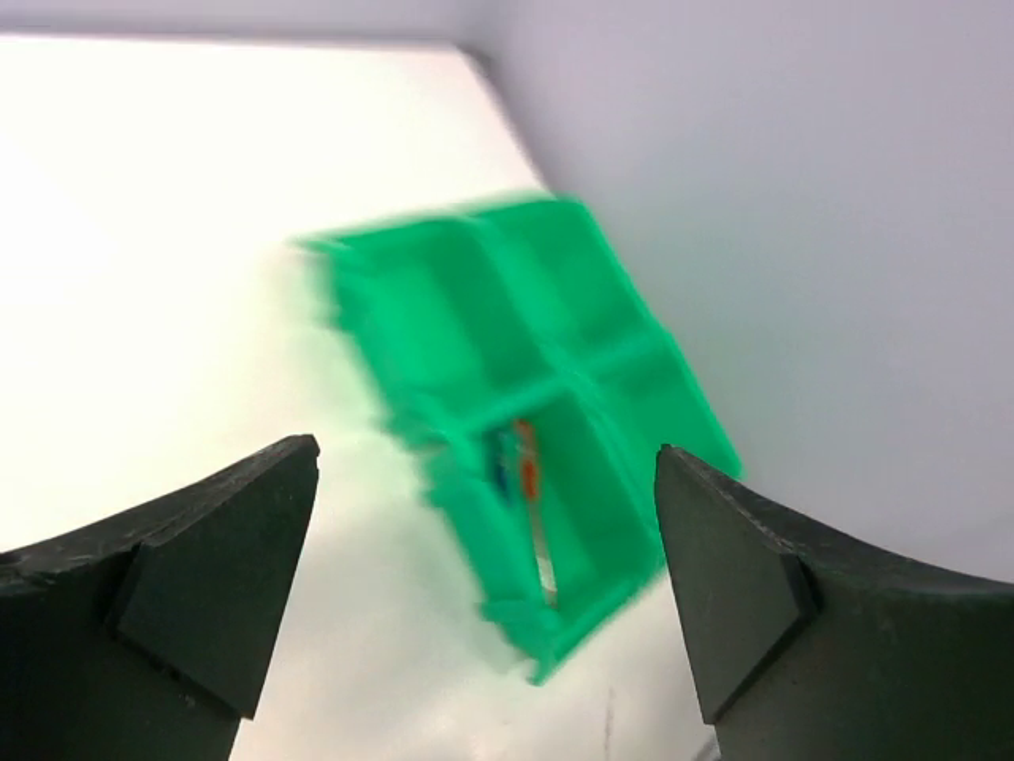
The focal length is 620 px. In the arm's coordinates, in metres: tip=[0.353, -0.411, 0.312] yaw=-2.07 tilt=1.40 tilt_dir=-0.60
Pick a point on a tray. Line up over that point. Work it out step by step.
Tray: at (476, 317)
Going straight down, the gripper lands at: (246, 609)
Gap right in the picture: about 0.133 m
Gap up in the picture: about 0.240 m
Picture right, in the arm's axes = (cos(yaw), sin(yaw)) = (cos(-2.07), sin(-2.07)) = (-0.479, -0.878)
Picture up, in the arm's axes = (-sin(yaw), cos(yaw)) = (0.878, -0.479)
Move = gap right * picture right + gap up * picture up = 0.133 * (-0.479, -0.878) + 0.240 * (0.878, -0.479) = (0.147, -0.232) m
Target = tip + move = (0.353, -0.411) + (0.147, -0.232) = (0.500, -0.643) m
Distance to move = sqrt(0.147^2 + (-0.232)^2) = 0.275 m
Lined up before moving (within 0.02 m)? 0.275 >= 0.02, so no
